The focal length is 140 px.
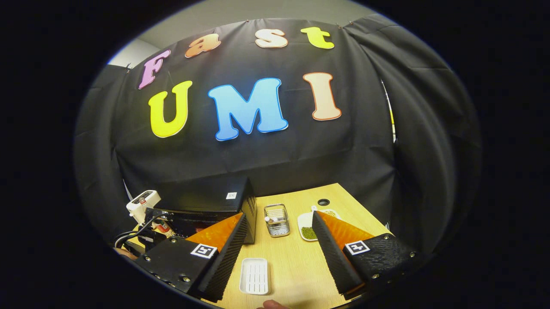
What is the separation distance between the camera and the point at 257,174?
651mm

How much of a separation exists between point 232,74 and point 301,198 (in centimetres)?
74.9

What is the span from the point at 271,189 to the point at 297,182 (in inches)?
5.34

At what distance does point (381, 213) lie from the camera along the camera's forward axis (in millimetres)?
616

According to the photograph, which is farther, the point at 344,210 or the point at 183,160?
the point at 183,160

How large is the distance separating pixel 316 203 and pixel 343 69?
2.643ft

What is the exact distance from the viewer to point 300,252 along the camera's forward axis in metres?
0.31

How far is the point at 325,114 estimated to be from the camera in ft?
1.99

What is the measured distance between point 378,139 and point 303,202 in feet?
1.80

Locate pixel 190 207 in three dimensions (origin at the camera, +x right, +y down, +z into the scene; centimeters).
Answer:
(-24.5, 16.5, 31.8)

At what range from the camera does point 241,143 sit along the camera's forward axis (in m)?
0.61

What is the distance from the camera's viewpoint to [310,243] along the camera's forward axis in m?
0.34

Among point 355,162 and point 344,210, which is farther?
point 355,162

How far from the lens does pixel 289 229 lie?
1.385 feet

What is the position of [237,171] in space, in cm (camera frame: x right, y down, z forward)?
(-18.2, 7.8, 64.0)

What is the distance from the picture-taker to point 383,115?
1.799 ft

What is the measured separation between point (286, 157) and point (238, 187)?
29.2cm

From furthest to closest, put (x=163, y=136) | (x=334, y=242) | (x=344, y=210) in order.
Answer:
(x=163, y=136)
(x=344, y=210)
(x=334, y=242)

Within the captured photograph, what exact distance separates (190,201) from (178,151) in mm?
377

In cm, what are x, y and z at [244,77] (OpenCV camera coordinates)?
(-14.5, -42.9, 53.6)

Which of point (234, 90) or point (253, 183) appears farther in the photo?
point (253, 183)

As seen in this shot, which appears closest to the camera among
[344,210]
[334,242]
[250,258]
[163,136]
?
[334,242]

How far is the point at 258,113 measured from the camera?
1.924 feet
